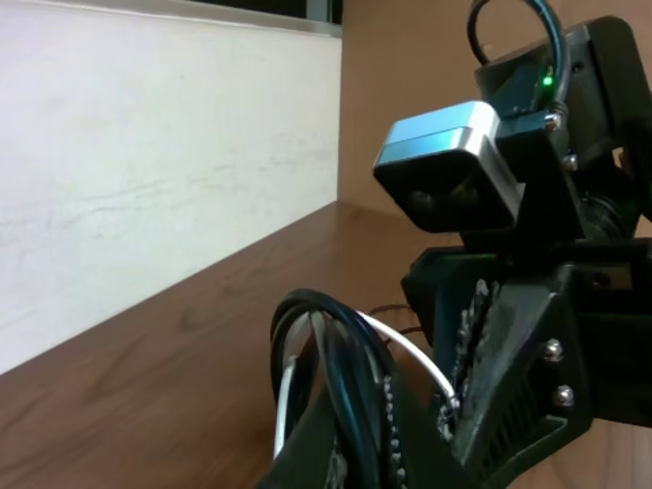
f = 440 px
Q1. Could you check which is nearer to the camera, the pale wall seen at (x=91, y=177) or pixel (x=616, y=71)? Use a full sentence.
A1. Weighing the pale wall seen at (x=91, y=177) against pixel (x=616, y=71) for camera distance, the nearer is pixel (x=616, y=71).

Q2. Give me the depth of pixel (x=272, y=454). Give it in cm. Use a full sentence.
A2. The estimated depth of pixel (x=272, y=454) from the camera is 40.3 cm.

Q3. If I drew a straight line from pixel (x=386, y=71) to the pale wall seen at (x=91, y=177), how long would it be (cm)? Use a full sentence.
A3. From pixel (x=386, y=71) to the pale wall seen at (x=91, y=177) it is 59.4 cm.

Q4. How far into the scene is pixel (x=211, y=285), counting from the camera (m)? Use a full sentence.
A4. The distance between the lens and pixel (x=211, y=285) is 0.672 m.

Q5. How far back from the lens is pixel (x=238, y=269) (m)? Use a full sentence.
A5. The distance from the camera to pixel (x=238, y=269) is 0.726 m.

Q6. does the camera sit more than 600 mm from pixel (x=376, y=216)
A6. yes

